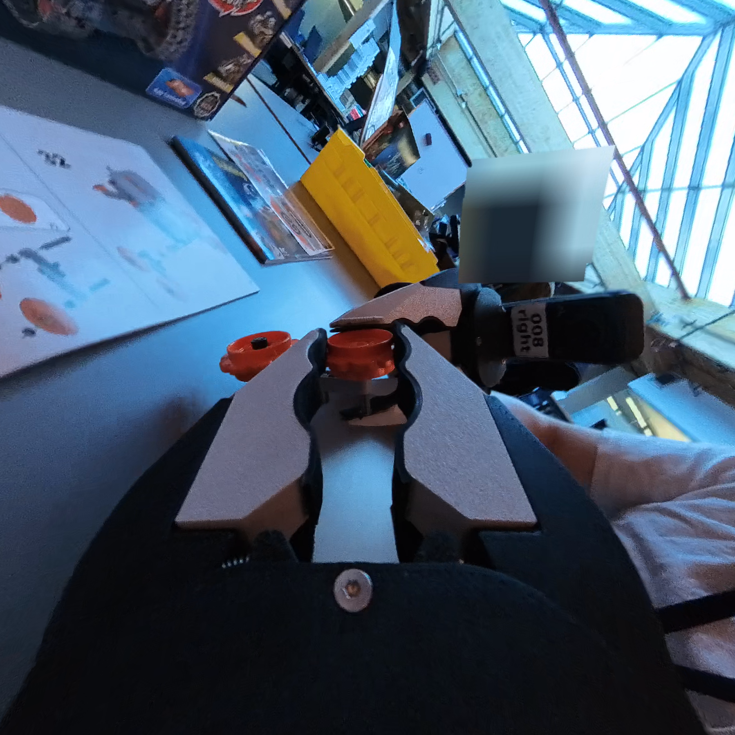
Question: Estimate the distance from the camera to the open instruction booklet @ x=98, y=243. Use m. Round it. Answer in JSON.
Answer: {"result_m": 0.15}

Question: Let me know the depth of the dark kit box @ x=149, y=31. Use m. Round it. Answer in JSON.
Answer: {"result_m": 0.22}

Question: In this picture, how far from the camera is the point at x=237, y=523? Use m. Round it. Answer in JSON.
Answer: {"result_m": 0.06}

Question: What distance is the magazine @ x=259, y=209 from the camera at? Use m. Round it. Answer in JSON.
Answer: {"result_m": 0.33}

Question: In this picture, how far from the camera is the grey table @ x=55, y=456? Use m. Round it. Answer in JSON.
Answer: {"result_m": 0.10}

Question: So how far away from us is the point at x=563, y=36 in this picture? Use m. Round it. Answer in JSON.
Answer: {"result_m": 4.79}

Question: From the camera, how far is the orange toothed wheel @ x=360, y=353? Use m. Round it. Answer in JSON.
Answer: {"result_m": 0.14}

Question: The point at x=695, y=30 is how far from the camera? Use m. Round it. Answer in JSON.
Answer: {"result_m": 4.65}

